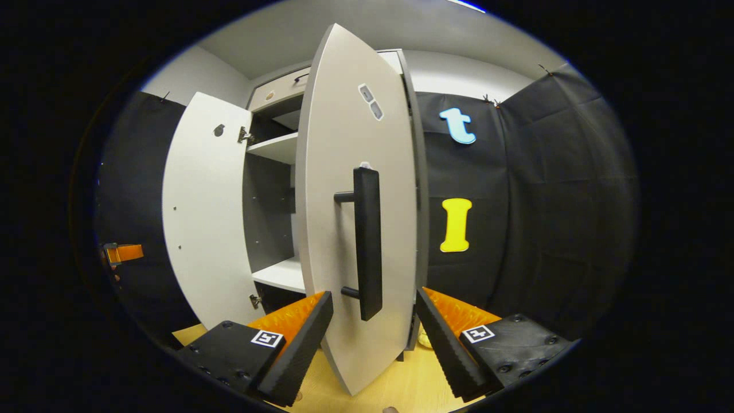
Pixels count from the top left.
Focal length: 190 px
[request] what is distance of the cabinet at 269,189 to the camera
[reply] Roughly 22.5in
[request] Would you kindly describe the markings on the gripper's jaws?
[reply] Each jaw has a small square black-and-white marker on it.
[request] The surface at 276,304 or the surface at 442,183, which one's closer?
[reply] The surface at 276,304
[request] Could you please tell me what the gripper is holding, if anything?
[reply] The gripper isn't holding anything; its jaws are open.
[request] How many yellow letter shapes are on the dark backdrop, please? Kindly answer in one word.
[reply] One
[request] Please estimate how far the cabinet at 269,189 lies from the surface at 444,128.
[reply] Roughly 35.8in
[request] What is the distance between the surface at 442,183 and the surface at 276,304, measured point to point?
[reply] Roughly 37.6in
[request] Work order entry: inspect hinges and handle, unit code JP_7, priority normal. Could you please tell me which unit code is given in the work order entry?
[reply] JP_7
